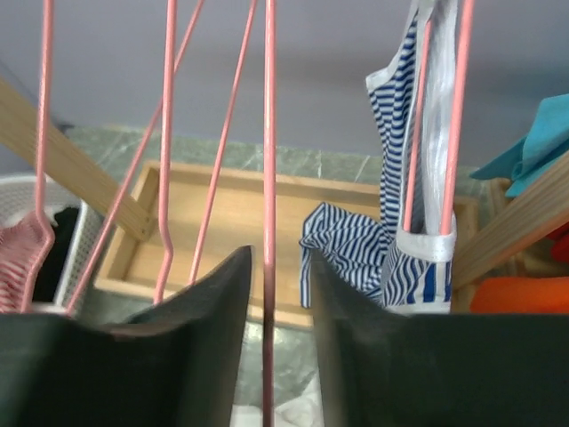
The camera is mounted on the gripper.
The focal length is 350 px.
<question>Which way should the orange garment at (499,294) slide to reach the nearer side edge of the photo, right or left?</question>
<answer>right</answer>
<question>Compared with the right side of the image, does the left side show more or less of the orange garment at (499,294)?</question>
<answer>less</answer>
